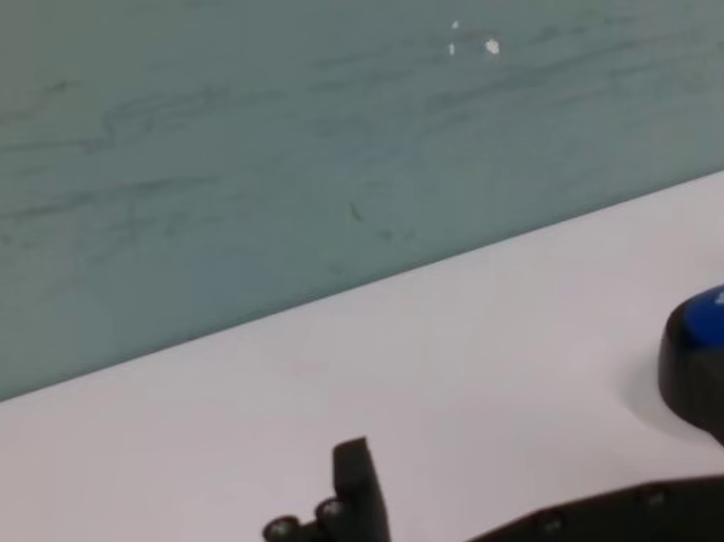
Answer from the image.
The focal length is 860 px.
[request] The spot at pixel x=278, y=170: how much farther than the spot at pixel x=108, y=526, in millimeters?
[reply] Approximately 145 mm
[request] Estimate depth: the spot at pixel x=33, y=235. (in millimeters)
[reply] Approximately 470 mm
[request] From this vantage point, how far off is the spot at pixel x=381, y=258, in millimeters?
[reply] Approximately 543 mm
[request] 200 mm — is the spot at pixel x=173, y=222 closer than that to the camera?
[reply] No
